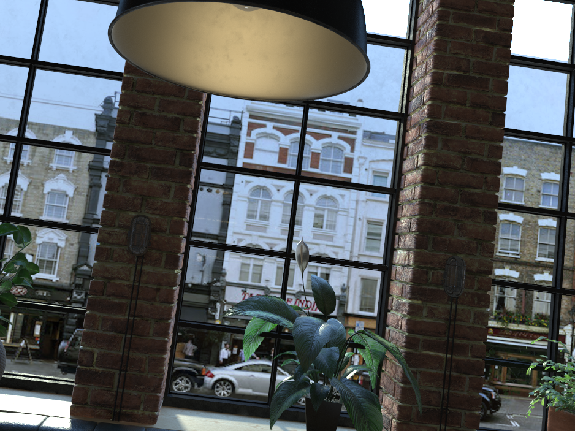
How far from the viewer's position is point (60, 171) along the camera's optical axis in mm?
2254

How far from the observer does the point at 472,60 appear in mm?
2238

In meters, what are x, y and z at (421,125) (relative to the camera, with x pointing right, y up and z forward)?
(0.54, 0.37, 2.25)

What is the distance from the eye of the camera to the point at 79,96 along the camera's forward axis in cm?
228

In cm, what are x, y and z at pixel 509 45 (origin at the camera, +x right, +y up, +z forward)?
(90, 69, 225)

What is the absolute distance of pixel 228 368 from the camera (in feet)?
7.55

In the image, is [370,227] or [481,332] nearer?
[481,332]

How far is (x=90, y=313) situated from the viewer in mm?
1966

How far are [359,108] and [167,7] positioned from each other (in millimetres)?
1342

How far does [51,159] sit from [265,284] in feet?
3.52

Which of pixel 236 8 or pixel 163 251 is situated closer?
pixel 236 8

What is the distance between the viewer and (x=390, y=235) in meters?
2.40

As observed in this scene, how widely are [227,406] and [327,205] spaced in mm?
949

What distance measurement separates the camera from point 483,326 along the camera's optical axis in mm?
2175

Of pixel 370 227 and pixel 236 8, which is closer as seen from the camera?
pixel 236 8

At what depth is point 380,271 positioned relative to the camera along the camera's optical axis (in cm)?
242

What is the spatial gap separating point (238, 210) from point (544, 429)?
5.37ft

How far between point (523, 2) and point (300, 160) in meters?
1.31

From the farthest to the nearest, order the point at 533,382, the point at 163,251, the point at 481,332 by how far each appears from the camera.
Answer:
the point at 533,382, the point at 481,332, the point at 163,251

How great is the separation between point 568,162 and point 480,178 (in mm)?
620

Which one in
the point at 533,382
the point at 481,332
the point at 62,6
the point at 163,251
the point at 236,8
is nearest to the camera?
the point at 236,8

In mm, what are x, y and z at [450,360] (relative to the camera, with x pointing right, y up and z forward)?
(618, -551, 2125)

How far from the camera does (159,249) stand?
6.58 ft
